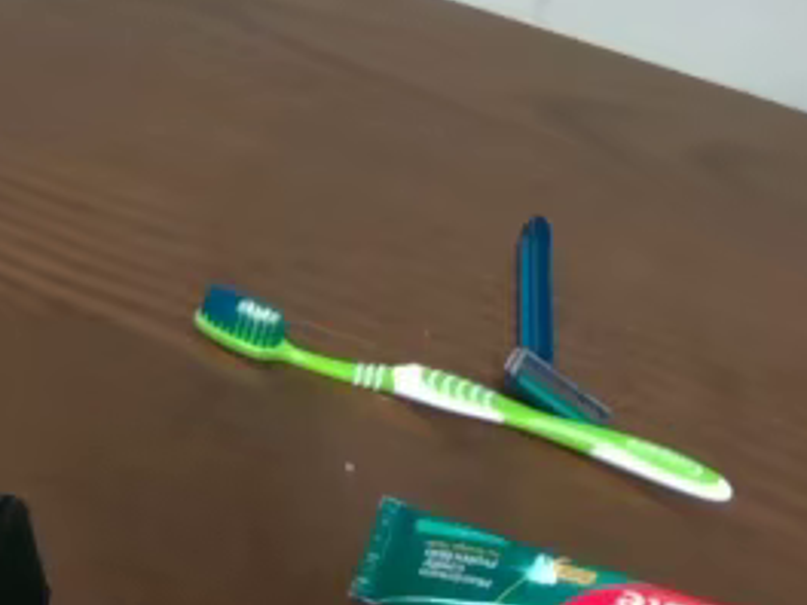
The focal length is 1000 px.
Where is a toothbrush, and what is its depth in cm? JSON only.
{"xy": [239, 322], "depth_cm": 32.8}
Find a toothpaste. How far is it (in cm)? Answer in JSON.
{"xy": [441, 569], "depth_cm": 26.8}
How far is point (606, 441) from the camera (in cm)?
32.7
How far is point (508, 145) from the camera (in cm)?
48.9
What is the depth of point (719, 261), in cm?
44.9
